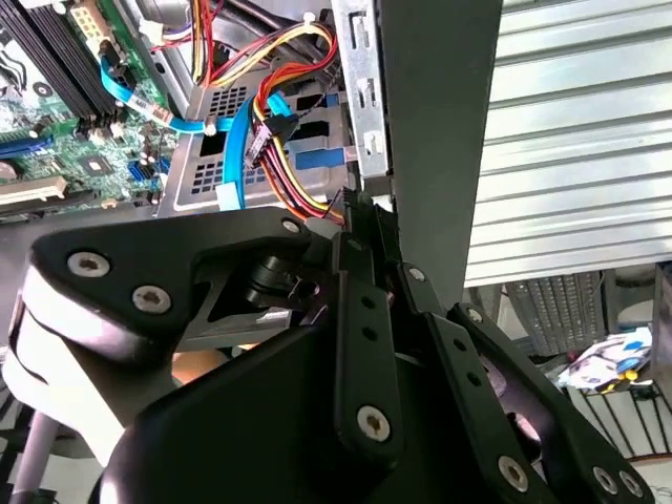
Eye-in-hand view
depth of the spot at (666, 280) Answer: 0.579 meters.
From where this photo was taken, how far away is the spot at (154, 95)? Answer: The spot at (154, 95) sits about 0.306 meters away.
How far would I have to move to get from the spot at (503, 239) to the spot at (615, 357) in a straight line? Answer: About 0.748 meters apart.
